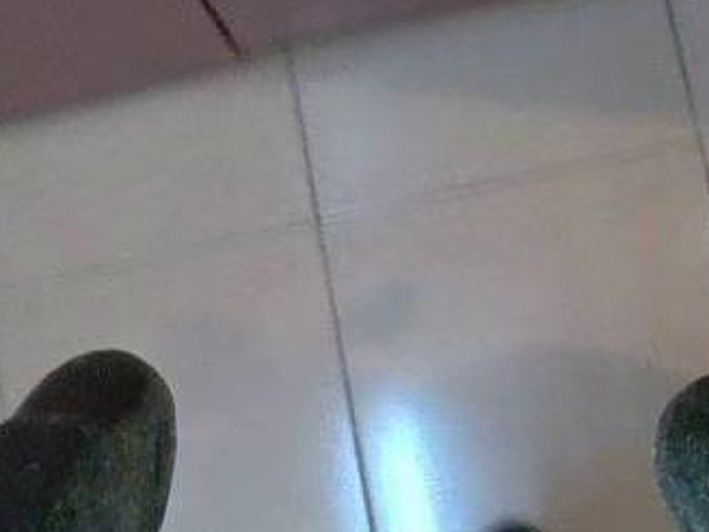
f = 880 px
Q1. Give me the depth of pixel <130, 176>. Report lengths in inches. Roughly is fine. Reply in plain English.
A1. Relative to the camera, pixel <130, 176> sits at a depth of 28 in.

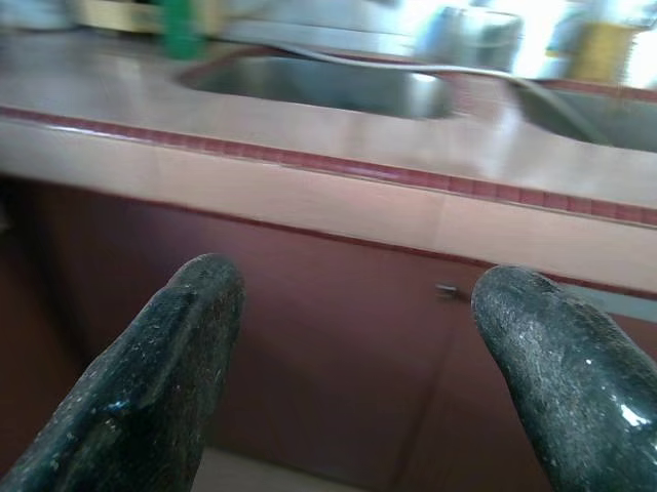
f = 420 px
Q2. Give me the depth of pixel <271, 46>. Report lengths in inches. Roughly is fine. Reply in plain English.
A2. Relative to the camera, pixel <271, 46> sits at a depth of 31 in.

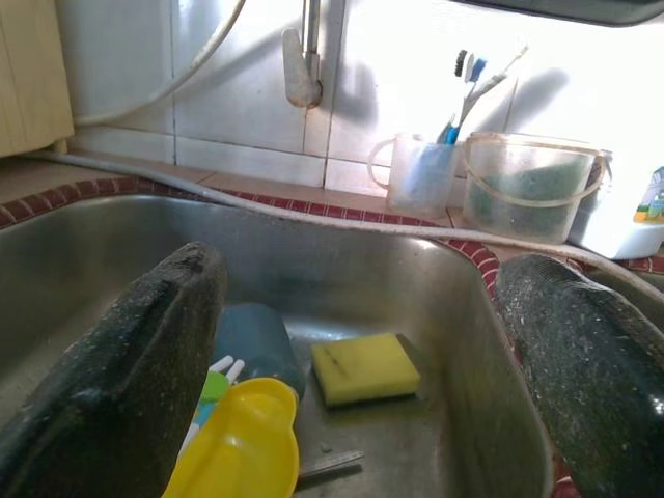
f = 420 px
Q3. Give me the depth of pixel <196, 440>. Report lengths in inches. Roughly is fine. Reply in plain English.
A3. Relative to the camera, pixel <196, 440> sits at a depth of 10 in.

